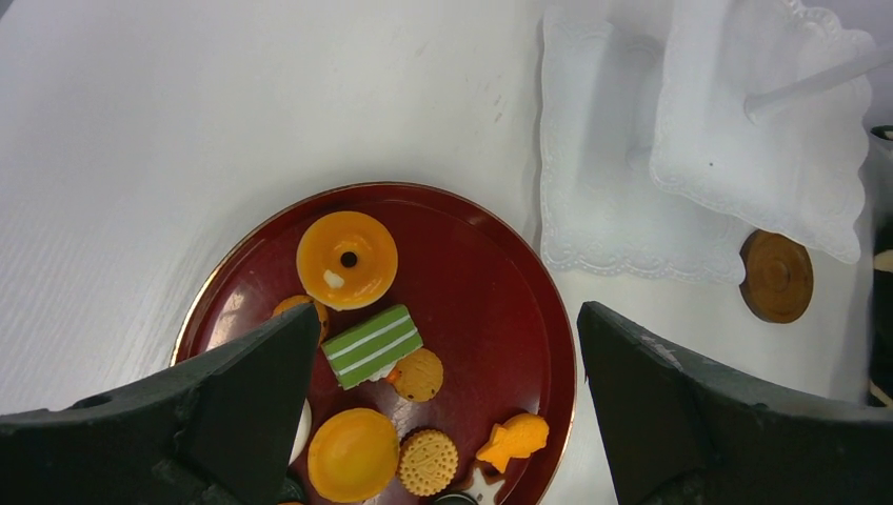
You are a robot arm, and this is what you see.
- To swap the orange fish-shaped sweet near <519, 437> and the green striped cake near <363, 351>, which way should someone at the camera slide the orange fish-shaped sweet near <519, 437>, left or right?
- left
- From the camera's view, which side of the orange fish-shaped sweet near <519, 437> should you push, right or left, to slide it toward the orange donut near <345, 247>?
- right
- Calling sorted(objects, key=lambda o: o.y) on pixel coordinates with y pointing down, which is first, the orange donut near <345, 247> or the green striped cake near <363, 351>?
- the orange donut
